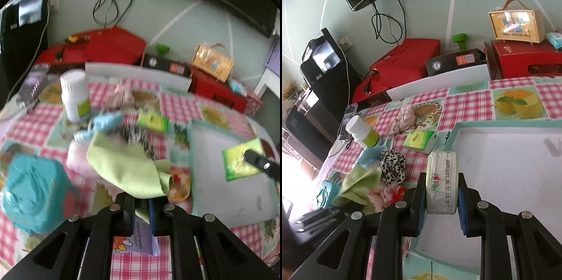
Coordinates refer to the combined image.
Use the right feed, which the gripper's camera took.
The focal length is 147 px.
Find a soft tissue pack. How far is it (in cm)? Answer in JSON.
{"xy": [441, 184], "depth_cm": 9.8}
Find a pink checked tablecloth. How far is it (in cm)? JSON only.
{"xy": [468, 111], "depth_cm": 32.9}
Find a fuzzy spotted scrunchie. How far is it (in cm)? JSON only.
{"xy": [392, 166], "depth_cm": 25.2}
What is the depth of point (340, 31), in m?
0.60
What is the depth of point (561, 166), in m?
0.16
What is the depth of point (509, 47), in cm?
41.8
